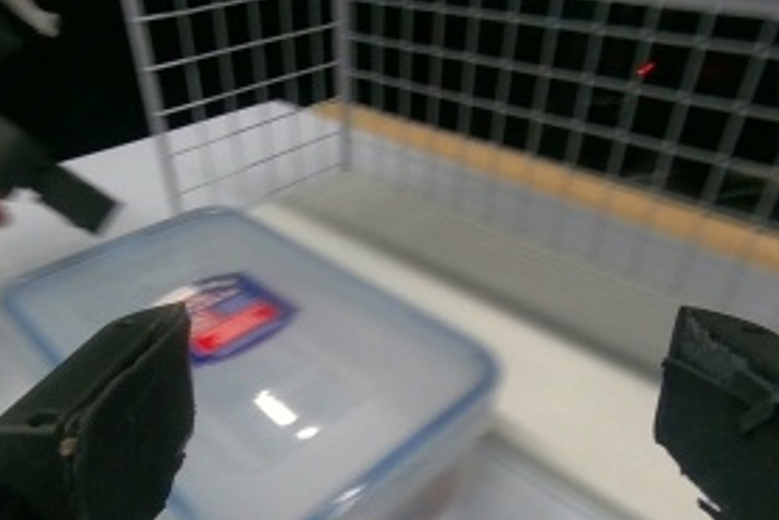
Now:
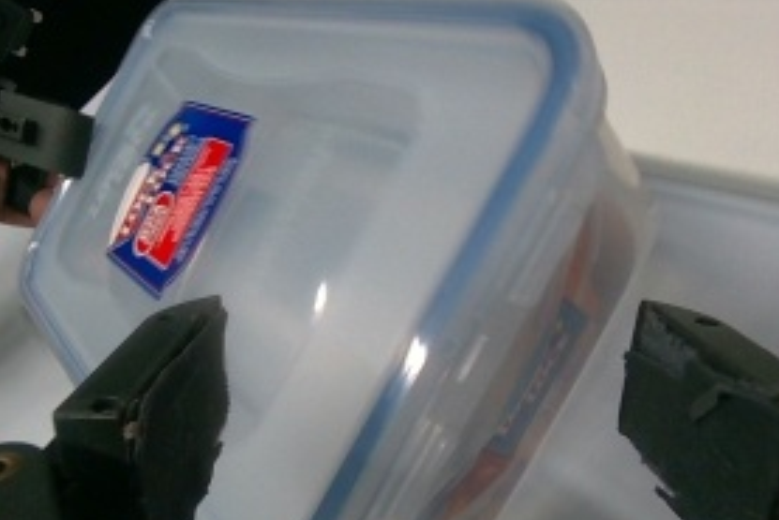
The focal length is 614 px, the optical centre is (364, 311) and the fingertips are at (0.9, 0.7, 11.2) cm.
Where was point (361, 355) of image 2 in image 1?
[327, 473]
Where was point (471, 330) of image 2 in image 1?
[385, 489]
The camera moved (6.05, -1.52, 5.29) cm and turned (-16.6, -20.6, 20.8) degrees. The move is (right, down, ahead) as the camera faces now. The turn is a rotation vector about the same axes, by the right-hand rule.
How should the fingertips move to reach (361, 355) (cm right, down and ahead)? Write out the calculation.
In image 1: (327, 473)
Lens distortion: small
Without the rotation = (327, 473) rotated by (16.6, 20.6, -20.8) degrees = (578, 259)
Shift in x = 578 - 361 = 217 px
Pixels from centre = 578 - 364 = 214 px
Depth = (focal length × move right - pixels from centre × move ahead) / shift = (614 × 6.05 - 214 × 5.29) / 217 = (3714.7 - 1132.06) / 217 = 2582.64 / 217 = 11.9 cm
Right of the camera = (x - centre x) × depth / focal length = (361 - 364) × 11.9 / 614 = -0.1 cm
Down from the camera = (y - centre y) × depth / focal length = (355 - 311) × 11.9 / 614 = 0.9 cm
From the fingertips = (right, down, depth) - fingertips = (-0.1, 0.9, 11.9) - (0.9, 0.7, 11.2) = (-1.0, 0.2, 0.7) cm
Between the fingers? maybe
